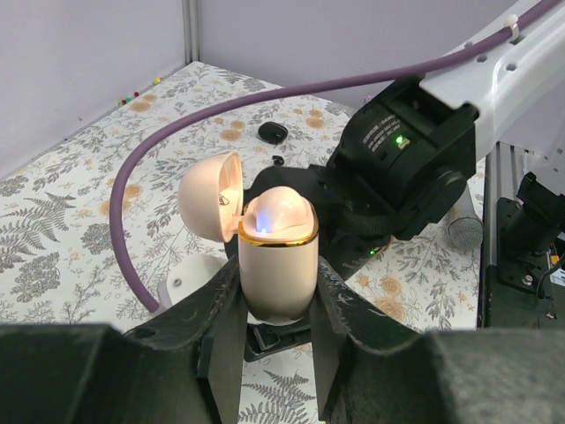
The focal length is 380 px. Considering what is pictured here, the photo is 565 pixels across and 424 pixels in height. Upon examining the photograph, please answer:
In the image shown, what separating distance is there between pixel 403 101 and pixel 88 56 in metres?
0.64

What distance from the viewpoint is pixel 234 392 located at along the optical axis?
108 millimetres

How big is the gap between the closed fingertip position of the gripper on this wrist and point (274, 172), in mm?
92

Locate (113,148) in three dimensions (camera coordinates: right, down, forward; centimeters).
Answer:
(-29.3, -10.9, 65.7)

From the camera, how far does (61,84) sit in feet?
2.11

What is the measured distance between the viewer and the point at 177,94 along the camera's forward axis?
814 mm

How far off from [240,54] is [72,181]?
52.0cm

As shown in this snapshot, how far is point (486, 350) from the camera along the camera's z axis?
0.03 metres

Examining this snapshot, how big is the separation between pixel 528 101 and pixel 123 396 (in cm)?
28.8

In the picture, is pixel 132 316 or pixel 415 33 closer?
pixel 132 316

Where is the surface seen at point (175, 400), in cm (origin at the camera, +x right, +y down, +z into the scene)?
(-1.6, 2.8, 5.5)

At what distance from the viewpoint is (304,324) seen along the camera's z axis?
0.33 m

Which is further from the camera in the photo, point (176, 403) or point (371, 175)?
point (371, 175)

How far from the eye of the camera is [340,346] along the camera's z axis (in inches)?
2.78

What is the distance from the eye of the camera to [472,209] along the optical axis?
58.2 centimetres

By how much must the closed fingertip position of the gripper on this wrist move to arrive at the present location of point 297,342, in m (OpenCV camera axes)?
(0.015, 0.094, 0.183)

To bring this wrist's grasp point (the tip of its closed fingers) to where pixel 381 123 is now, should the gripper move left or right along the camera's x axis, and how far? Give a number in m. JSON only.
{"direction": "right", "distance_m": 0.067}

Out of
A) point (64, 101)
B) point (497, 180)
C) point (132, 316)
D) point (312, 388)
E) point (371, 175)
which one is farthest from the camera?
point (497, 180)

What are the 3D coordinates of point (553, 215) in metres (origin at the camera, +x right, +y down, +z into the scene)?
(0.360, 0.005, 0.499)

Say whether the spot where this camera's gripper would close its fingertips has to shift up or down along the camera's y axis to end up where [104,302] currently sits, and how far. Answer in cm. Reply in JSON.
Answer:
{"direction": "down", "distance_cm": 8.7}

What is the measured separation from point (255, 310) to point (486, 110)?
0.657 feet

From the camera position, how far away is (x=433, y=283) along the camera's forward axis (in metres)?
0.52

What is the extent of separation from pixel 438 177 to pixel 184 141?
0.55 meters

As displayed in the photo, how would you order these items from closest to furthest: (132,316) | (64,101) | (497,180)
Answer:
(132,316), (64,101), (497,180)

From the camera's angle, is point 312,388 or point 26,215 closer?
point 312,388

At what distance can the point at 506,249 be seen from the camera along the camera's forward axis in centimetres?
56.9

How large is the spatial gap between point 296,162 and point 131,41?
42.2 centimetres
